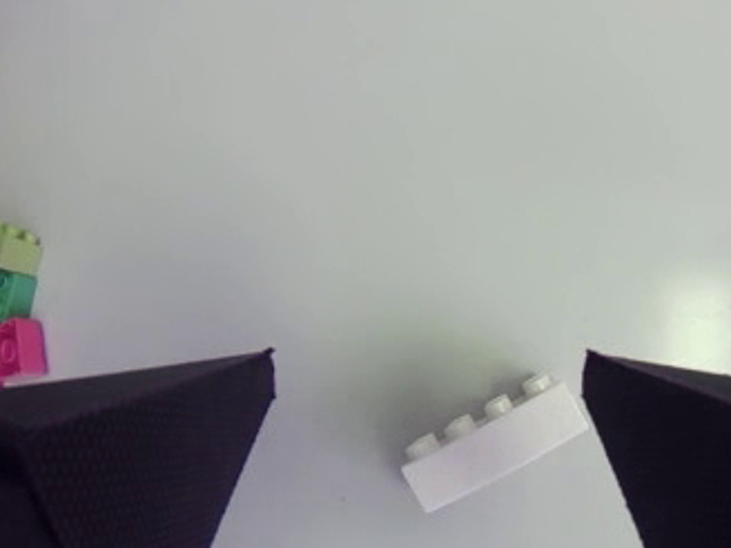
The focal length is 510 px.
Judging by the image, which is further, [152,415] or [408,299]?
[408,299]

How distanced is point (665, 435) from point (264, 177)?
25.5cm

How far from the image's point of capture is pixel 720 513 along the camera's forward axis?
5.6cm

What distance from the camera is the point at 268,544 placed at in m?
0.20

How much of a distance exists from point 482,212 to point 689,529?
8.25 inches

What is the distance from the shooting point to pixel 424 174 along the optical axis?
270 millimetres

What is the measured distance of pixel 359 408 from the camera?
237 mm

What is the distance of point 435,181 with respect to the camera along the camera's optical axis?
0.880ft

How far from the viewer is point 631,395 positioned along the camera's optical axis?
87 mm

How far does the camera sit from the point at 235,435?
0.10 m

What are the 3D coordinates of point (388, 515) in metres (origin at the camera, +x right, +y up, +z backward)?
(0.007, -0.105, -0.204)

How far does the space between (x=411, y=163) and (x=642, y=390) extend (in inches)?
8.26

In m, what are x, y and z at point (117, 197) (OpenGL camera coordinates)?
(-0.167, 0.047, -0.307)

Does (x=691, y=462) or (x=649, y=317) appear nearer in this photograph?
(x=691, y=462)

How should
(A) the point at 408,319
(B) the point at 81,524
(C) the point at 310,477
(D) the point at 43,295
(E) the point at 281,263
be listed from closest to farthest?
1. (B) the point at 81,524
2. (C) the point at 310,477
3. (A) the point at 408,319
4. (E) the point at 281,263
5. (D) the point at 43,295

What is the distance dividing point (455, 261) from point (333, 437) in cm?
10.7

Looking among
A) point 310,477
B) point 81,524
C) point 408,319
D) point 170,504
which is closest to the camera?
point 81,524

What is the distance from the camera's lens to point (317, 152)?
286mm

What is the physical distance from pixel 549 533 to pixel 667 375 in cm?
14.5

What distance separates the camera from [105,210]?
306 mm

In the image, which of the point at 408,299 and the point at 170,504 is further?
the point at 408,299

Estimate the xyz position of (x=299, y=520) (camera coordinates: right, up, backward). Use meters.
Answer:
(-0.032, -0.109, -0.206)

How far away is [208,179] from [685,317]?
0.919ft
